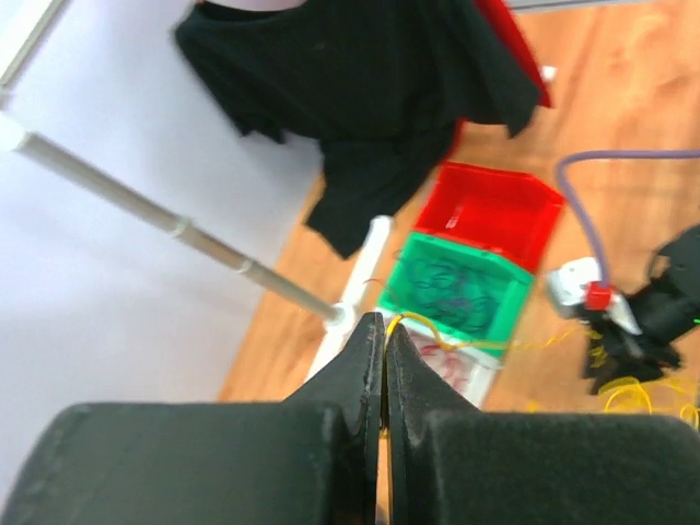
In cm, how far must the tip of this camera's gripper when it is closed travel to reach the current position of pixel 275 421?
11.6

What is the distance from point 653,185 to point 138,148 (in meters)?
0.712

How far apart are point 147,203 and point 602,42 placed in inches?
28.14

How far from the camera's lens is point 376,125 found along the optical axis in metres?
0.744

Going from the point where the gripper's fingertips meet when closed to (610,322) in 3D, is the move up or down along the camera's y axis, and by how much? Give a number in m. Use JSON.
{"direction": "down", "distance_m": 0.033}

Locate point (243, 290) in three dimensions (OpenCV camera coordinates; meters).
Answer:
(-0.194, 0.051, 0.885)

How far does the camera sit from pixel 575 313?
385 mm

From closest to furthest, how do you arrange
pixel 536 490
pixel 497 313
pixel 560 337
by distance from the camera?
pixel 536 490, pixel 560 337, pixel 497 313

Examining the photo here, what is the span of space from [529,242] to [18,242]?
0.648 metres

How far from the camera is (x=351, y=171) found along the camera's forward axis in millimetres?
860

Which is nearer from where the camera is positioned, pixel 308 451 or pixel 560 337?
pixel 308 451

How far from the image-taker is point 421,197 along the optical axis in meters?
0.800

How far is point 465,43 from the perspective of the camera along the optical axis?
49.1 cm

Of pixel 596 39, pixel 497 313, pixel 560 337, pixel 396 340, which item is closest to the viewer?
pixel 396 340

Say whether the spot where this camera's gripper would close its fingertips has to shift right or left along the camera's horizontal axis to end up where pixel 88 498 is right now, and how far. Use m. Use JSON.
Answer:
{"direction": "left", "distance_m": 0.028}

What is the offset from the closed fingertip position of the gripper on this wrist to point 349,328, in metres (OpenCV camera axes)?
(-0.011, 0.085, 0.606)

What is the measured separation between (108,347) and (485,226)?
23.17 inches

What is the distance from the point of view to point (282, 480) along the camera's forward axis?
3.2 cm

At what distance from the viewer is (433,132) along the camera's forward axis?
0.739 meters

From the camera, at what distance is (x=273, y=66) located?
0.650m

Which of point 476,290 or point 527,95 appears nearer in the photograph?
point 527,95

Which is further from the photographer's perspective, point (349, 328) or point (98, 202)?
point (349, 328)

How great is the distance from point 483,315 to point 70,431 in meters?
0.656

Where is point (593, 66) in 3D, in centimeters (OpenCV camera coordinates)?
(38.4, -31.1, 71.6)

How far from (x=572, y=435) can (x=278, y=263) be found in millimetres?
909

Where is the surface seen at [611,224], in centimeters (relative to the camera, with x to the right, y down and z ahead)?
(35.6, -5.1, 61.3)

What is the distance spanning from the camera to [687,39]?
2.132ft
